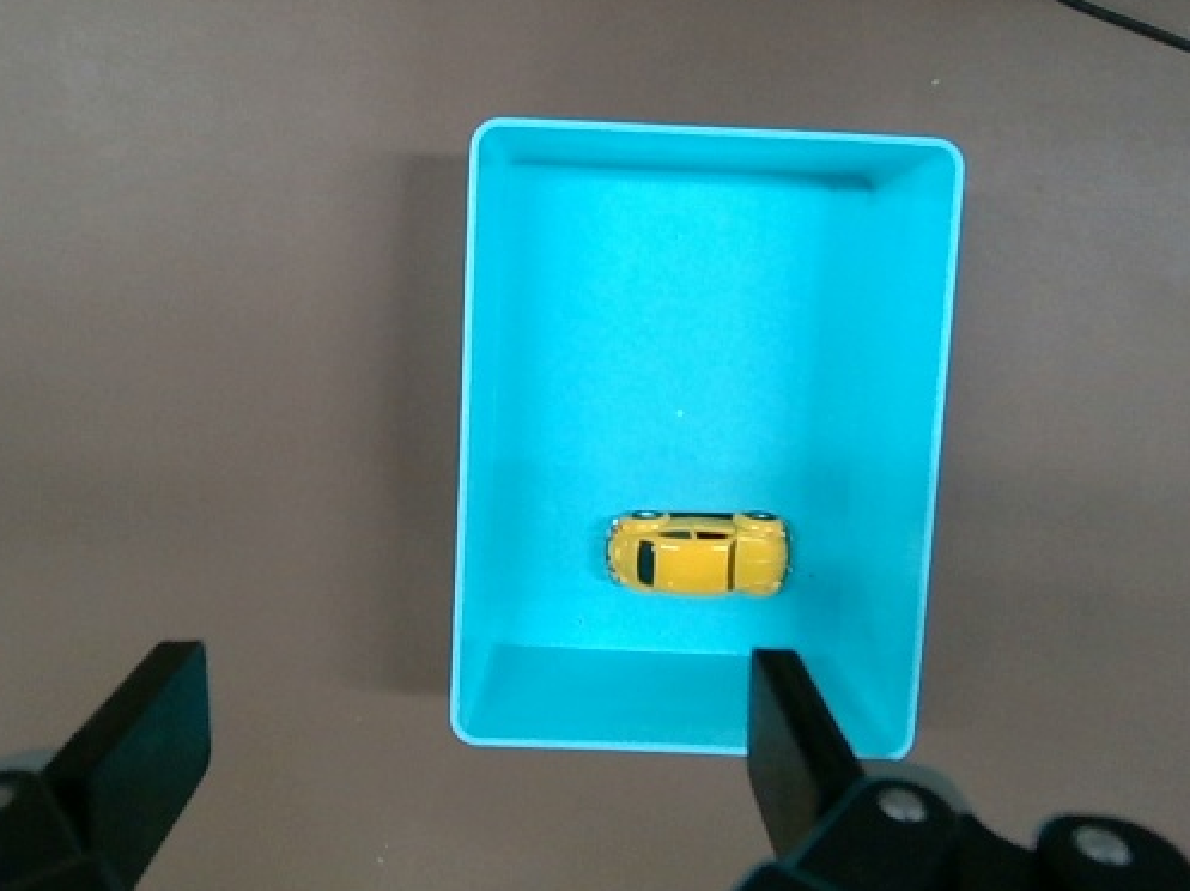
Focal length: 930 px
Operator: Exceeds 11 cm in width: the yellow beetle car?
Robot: No
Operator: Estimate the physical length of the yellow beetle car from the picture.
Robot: Approximately 10.7 cm
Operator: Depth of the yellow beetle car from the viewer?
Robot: Approximately 53.7 cm
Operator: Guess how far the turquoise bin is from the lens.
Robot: Approximately 55.2 cm
